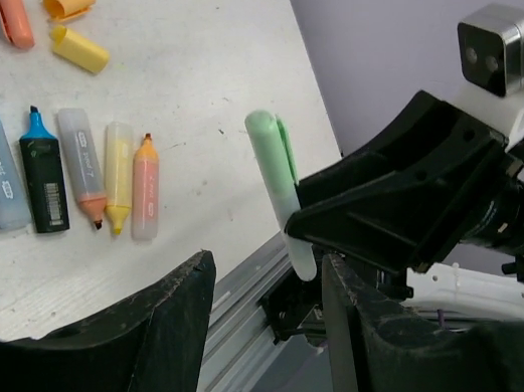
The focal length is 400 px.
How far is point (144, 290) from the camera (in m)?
0.10
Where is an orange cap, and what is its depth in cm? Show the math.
Pixel: (8, 1)
Edge pixels: (0, 20), (25, 12)
Span in pixels = √((25 - 0)² + (20 - 12)²) = 26 px
True span ≈ 1.9 cm
Distance from the camera = focal length × true span / span in pixels = 400 × 1.9 / 26 = 29.2 cm
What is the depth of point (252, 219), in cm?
50.6
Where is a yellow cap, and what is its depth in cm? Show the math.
Pixel: (72, 46)
Edge pixels: (71, 60), (84, 37)
Span in pixels = √((84 - 71)² + (60 - 37)²) = 26 px
True span ≈ 2.2 cm
Distance from the camera = focal length × true span / span in pixels = 400 × 2.2 / 26 = 33.8 cm
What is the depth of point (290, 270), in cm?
54.5
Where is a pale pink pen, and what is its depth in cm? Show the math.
Pixel: (146, 158)
Edge pixels: (144, 239), (147, 134)
Span in pixels = √((147 - 144)² + (239 - 134)²) = 105 px
True span ≈ 10.3 cm
Distance from the camera = focal length × true span / span in pixels = 400 × 10.3 / 105 = 39.2 cm
